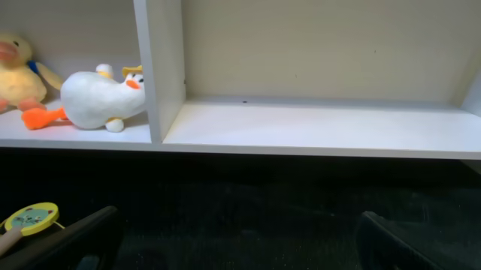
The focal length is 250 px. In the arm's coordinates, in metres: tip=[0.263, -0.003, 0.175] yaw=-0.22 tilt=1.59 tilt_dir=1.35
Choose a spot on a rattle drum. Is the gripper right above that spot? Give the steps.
Rattle drum: pixel (30, 220)
Spot straight below the gripper: below the picture
Error right in the picture: about -0.245 m
Error up in the picture: about 0.130 m
Picture right, in the arm's axes = (cos(yaw), sin(yaw)) = (cos(-0.22), sin(-0.22)) = (0.976, -0.218)
Picture up, in the arm's axes = (-sin(yaw), cos(yaw)) = (0.218, 0.976)
Move = error right * picture right + error up * picture up = -0.245 * (0.976, -0.218) + 0.130 * (0.218, 0.976) = (-0.211, 0.180) m
New position = tip + move = (0.263, -0.003) + (-0.211, 0.180) = (0.052, 0.177) m
Length of the move = sqrt((-0.211)^2 + 0.180^2) = 0.277 m
Lined up (within 0.02 m)? 0.277 >= 0.02, so no
